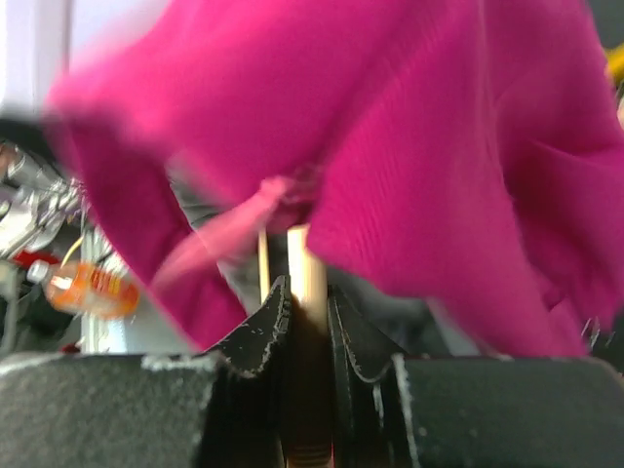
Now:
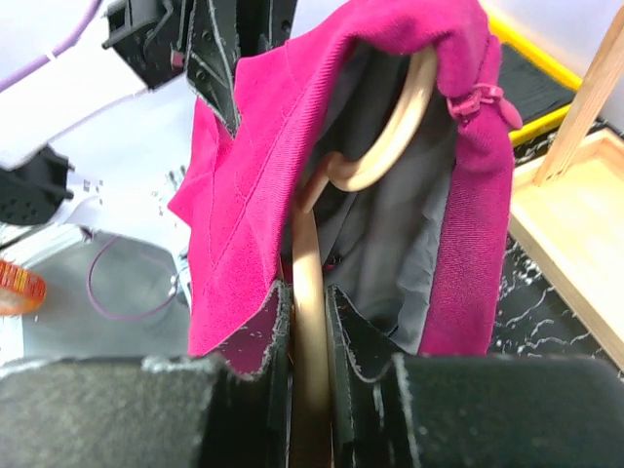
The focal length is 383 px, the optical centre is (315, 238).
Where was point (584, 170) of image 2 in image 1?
out of view
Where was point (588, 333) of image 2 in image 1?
out of view
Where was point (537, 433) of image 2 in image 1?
on the gripper
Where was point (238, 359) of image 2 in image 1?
on the gripper
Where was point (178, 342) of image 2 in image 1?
hidden
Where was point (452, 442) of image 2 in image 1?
on the gripper
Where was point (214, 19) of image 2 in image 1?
out of view
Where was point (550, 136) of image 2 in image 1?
out of view
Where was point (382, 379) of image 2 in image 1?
on the gripper
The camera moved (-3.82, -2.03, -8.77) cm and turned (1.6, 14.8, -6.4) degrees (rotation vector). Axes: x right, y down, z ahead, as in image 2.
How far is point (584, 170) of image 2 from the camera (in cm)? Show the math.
Match in image 1: out of view, so can't triangulate
Depth: about 68.8 cm
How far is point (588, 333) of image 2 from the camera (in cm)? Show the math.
Match in image 1: out of view, so can't triangulate
Depth: about 56.3 cm
